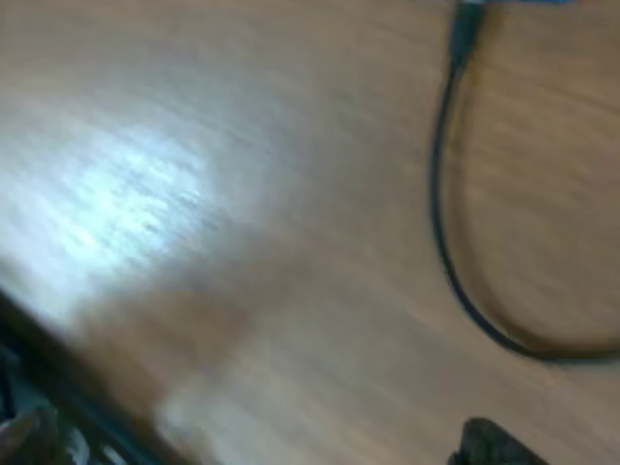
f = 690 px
Please determine whether the spot at (578, 334) is closer to the camera than the spot at (22, 94).
Yep.
Please determine whether the spot at (315, 385) is closer to the camera than the spot at (523, 173).
Nope.
Please determine how far apart the spot at (597, 28) and the spot at (315, 385) are. (in cm)
Roughly 19 cm.
The spot at (578, 334) from the spot at (618, 217), distance in cm?
Roughly 4 cm.
Estimate the distance between the camera and the spot at (523, 198). (in cm)
Roughly 26 cm.
How far from the camera would you say the spot at (597, 28) is in cm?
Roughly 24 cm.
